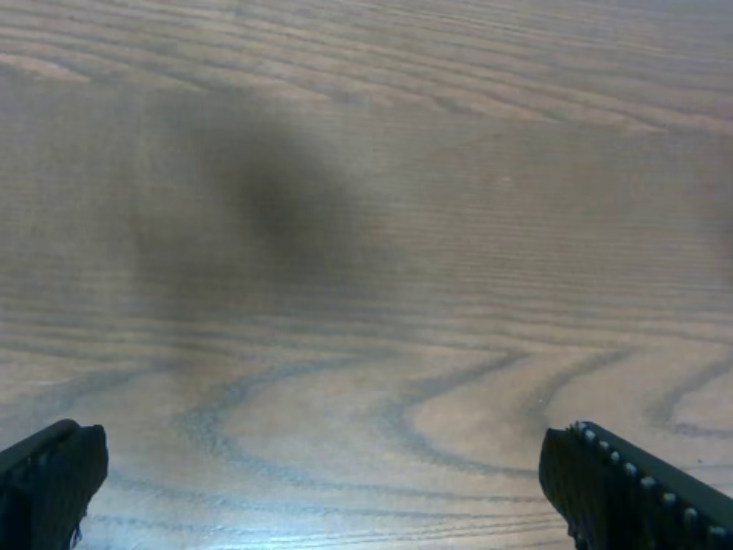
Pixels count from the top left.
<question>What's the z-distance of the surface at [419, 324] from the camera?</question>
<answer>0.321 m</answer>
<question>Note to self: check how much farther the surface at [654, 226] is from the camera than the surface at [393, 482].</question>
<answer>0.107 m</answer>
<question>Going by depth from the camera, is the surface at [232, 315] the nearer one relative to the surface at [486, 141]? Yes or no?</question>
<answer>yes</answer>
